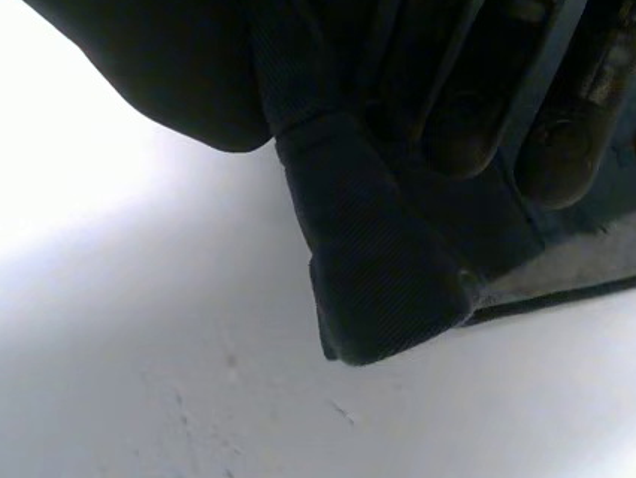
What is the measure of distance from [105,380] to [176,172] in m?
0.056

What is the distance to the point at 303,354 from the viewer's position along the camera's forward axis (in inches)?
6.29

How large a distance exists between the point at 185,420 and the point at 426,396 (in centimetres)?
6.3

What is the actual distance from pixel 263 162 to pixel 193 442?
0.077 meters

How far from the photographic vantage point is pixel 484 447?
16.2 cm

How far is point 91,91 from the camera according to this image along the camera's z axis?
16.8 cm

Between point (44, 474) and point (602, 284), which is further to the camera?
point (602, 284)

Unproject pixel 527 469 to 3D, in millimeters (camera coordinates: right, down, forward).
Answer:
(58, 64, 163)

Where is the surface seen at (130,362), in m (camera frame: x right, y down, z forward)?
(-0.046, 0.030, 0.153)

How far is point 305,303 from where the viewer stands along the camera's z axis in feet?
0.537

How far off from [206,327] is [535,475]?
0.323ft

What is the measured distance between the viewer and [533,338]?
17.3cm

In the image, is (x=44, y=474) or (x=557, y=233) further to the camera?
(x=557, y=233)

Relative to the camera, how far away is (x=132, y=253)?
0.523 ft

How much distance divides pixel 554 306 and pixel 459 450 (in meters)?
0.052

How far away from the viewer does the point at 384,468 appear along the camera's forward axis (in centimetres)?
15.6

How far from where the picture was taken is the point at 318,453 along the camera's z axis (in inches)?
6.07

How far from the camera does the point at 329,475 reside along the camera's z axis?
0.153 metres

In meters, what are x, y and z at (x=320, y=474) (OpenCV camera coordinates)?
(0.001, 0.059, 0.153)

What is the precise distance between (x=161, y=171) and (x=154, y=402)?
6.1cm
